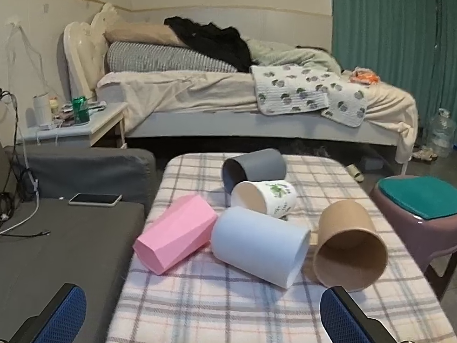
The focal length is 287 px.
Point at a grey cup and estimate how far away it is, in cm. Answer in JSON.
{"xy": [253, 169], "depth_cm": 44.9}
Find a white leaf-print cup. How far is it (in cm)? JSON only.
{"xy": [266, 198], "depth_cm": 36.7}
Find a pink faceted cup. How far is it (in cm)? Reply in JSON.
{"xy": [176, 234], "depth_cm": 32.5}
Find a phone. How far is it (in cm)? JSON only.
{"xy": [95, 199], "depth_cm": 86.9}
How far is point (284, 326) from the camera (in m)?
0.27
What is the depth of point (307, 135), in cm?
151.1
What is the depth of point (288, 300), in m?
0.29
